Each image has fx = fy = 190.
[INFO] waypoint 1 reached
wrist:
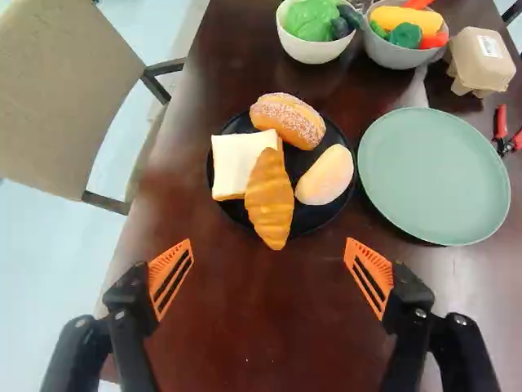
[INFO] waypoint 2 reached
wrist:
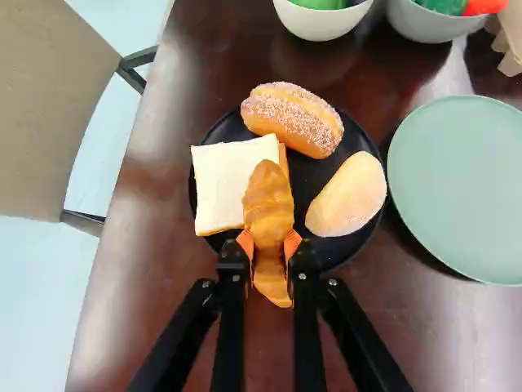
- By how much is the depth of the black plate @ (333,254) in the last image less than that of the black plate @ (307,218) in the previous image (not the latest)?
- 80 mm
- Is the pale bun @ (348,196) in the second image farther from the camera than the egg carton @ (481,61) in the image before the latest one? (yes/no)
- No
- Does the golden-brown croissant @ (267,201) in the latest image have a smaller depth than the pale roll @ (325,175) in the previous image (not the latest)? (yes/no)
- Yes
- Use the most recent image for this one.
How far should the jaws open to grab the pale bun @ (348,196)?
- 62 mm
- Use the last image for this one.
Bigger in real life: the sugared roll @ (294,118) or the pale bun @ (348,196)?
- The sugared roll
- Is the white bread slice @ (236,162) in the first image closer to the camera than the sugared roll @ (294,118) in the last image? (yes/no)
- No
